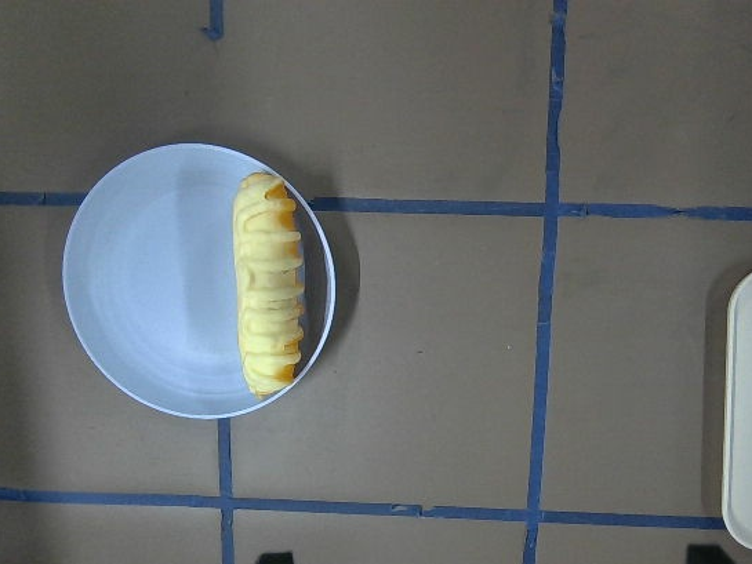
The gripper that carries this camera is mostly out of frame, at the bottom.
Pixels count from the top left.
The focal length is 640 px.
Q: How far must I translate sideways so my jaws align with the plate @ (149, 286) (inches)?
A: About 9.2 in left.
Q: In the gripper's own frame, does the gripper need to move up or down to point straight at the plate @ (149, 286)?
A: Move the gripper up.
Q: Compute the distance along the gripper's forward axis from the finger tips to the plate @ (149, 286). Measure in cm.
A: Approximately 33.6 cm.
